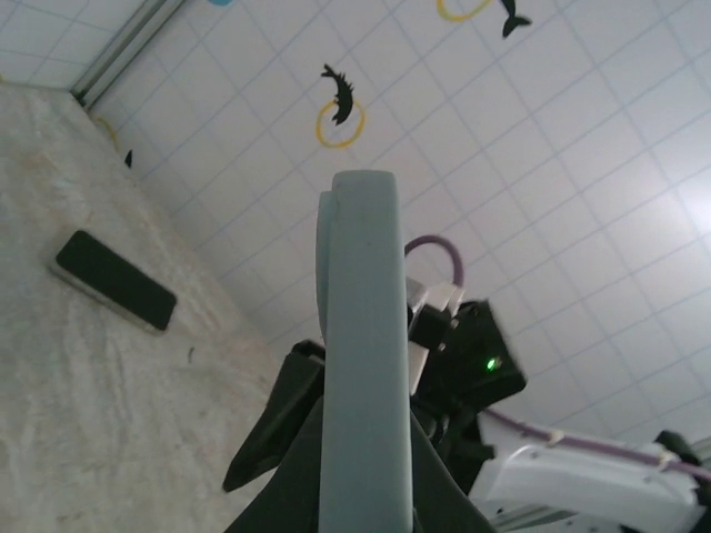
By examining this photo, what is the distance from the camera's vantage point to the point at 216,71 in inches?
26.11

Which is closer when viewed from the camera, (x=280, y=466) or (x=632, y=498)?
(x=280, y=466)

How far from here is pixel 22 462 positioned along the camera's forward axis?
348mm

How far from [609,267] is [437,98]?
0.355 meters

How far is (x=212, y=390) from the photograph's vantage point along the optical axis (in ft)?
1.824

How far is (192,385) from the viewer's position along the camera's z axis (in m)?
0.534

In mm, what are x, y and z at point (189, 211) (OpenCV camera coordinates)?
(-281, -97, 741)

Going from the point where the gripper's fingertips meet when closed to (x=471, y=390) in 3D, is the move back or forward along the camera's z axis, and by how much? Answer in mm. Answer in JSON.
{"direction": "forward", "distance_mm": 210}

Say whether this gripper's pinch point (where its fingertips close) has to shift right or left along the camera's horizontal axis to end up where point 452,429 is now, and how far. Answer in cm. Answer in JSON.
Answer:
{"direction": "right", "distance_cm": 7.1}

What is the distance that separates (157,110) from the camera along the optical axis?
27.52 inches

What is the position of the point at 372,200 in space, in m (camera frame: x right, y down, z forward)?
(0.003, -0.012, 0.074)

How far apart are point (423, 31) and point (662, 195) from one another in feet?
1.319

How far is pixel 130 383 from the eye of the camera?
465 mm

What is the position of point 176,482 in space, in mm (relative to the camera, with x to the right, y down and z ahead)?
(-184, 221, 446)

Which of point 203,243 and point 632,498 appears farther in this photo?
point 203,243

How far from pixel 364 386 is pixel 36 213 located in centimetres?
56.5

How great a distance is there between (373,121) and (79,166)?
16.19 inches

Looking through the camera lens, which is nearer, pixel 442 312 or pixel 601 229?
pixel 442 312

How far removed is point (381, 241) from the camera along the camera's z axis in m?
0.071

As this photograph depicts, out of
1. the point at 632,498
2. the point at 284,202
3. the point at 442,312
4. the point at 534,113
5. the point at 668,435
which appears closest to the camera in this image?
the point at 442,312

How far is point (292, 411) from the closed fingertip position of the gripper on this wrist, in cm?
12.9

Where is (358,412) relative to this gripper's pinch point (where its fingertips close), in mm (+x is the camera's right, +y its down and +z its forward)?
(-1, -14, -38)

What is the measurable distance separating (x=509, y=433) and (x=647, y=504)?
11.8cm

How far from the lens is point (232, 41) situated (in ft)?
2.116

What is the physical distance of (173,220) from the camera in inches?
29.56

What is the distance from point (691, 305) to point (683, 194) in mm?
168

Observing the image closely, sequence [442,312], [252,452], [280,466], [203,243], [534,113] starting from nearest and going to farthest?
[280,466] → [252,452] → [442,312] → [534,113] → [203,243]
